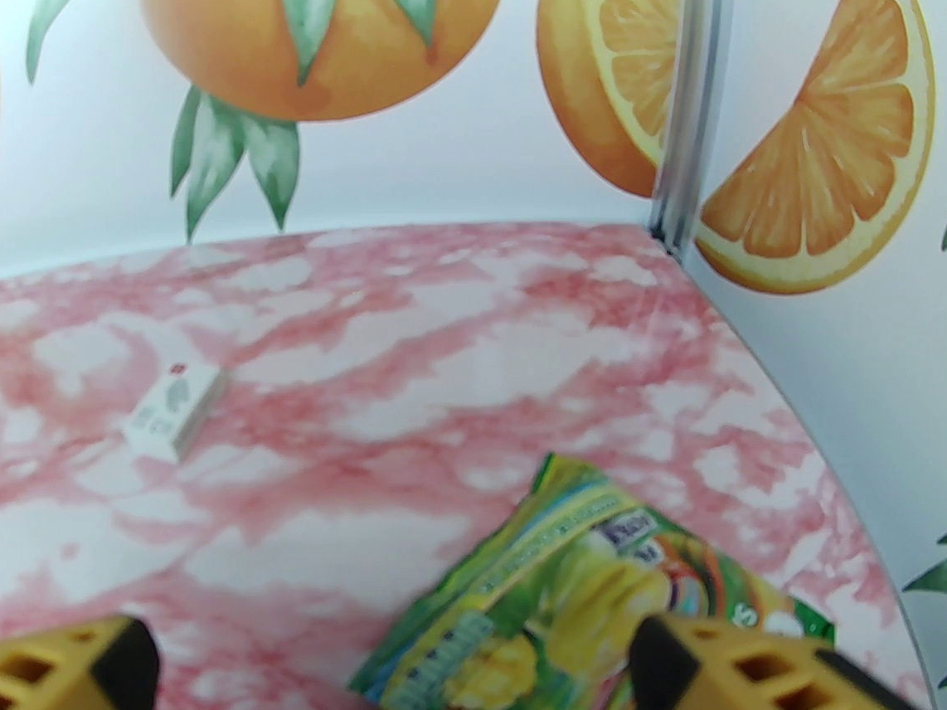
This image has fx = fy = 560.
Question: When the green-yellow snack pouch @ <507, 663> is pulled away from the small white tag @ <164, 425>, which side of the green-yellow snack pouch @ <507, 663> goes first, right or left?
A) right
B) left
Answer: A) right

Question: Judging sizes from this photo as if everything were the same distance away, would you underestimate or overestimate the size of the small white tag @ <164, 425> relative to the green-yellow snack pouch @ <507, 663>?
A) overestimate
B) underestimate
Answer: B) underestimate

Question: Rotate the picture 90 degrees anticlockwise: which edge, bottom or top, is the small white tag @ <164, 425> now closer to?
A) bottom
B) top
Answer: A) bottom

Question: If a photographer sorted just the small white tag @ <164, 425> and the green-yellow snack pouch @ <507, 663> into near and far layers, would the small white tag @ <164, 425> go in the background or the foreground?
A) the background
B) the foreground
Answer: A) the background

